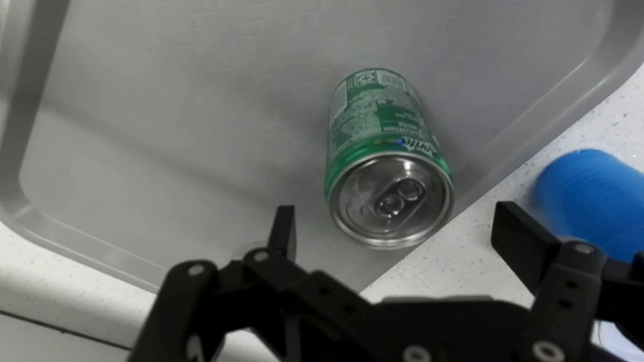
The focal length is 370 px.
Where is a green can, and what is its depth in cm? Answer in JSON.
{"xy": [388, 181], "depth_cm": 15.2}
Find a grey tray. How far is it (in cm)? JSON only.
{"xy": [164, 109], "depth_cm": 24.9}
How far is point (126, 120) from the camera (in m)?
0.255
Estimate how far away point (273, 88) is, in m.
0.238
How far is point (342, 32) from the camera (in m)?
0.217
